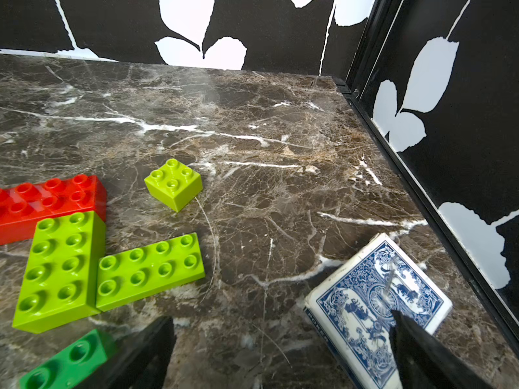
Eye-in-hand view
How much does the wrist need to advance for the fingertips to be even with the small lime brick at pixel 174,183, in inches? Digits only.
4.2
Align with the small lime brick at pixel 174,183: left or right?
left
